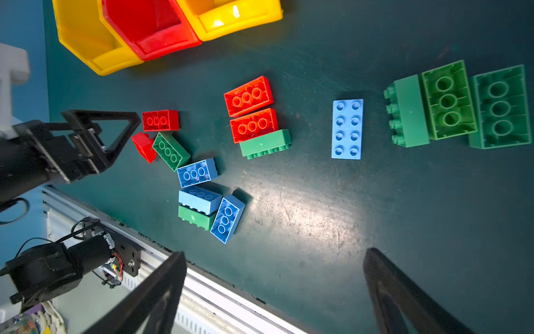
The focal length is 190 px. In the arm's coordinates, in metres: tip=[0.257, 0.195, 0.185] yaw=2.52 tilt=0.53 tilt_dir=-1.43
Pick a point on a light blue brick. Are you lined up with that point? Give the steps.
Light blue brick: pixel (346, 129)
Going straight down, the gripper lands at: (313, 184)
Offset right in the image ≈ 0.039 m
Offset up in the image ≈ 0.069 m
Image right, in the arm's axes = (cos(yaw), sin(yaw)) = (cos(2.52), sin(2.52)) = (-0.813, 0.582)
Image up, in the arm's axes = (-sin(yaw), cos(yaw)) = (-0.582, -0.813)
Move = offset right × image right + offset up × image up = 0.039 × (-0.813, 0.582) + 0.069 × (-0.582, -0.813) = (-0.072, -0.033) m
Goal = tip + move = (0.257, 0.195) + (-0.072, -0.033) = (0.185, 0.162) m
Distance to move = √((-0.072)² + (-0.033)²) = 0.079 m
Lined up (within 0.02 m)? 0.079 ≥ 0.02, so no
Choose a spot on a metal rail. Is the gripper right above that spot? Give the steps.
Metal rail: pixel (220, 289)
Going straight down, the gripper lands at: (313, 184)
Offset right in the image ≈ -0.159 m
Offset up in the image ≈ -0.190 m
Image right, in the arm's axes = (cos(yaw), sin(yaw)) = (cos(2.52), sin(2.52)) = (-0.813, 0.582)
Image up, in the arm's axes = (-sin(yaw), cos(yaw)) = (-0.582, -0.813)
Move = offset right × image right + offset up × image up = -0.159 × (-0.813, 0.582) + (-0.190) × (-0.582, -0.813) = (0.240, 0.062) m
Goal = tip + move = (0.257, 0.195) + (0.240, 0.062) = (0.497, 0.257) m
Distance to move = √(0.240² + 0.062²) = 0.248 m
Lined up (within 0.02 m)? 0.248 ≥ 0.02, so no
